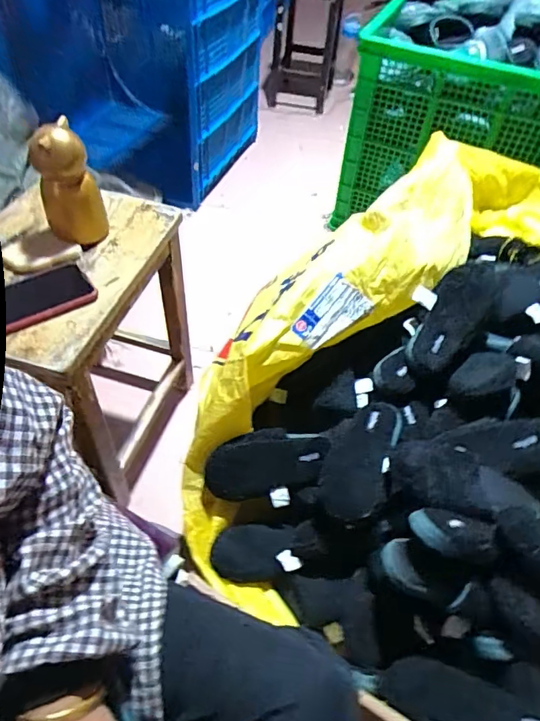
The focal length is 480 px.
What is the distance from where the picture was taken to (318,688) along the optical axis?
0.392 meters

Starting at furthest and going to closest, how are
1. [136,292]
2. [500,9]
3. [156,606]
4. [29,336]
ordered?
[500,9] → [136,292] → [29,336] → [156,606]

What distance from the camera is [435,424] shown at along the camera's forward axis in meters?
0.828

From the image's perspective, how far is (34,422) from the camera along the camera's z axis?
345 mm

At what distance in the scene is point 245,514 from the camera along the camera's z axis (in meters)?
0.810

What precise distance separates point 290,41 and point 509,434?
2057 mm

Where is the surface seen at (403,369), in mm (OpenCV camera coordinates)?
(239, 16, 870)

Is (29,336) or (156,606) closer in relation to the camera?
(156,606)

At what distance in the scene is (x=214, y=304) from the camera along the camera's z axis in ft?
5.204

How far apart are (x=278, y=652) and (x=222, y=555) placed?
0.359m

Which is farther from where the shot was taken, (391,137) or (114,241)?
(391,137)

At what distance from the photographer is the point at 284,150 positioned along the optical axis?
1894mm

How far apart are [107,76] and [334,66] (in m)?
1.024

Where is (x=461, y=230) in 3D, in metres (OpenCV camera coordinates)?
(0.374, -0.254, 0.945)

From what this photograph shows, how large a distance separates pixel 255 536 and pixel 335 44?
85.41 inches

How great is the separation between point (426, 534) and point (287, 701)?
0.949 ft

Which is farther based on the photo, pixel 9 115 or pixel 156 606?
pixel 9 115

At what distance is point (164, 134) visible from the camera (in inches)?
73.42

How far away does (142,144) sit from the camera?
5.839 feet

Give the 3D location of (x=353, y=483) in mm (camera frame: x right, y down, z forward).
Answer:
(128, 189, 743)

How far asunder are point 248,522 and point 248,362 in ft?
0.886

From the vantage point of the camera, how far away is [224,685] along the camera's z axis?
0.389 metres

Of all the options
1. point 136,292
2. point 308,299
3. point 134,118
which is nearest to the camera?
point 136,292
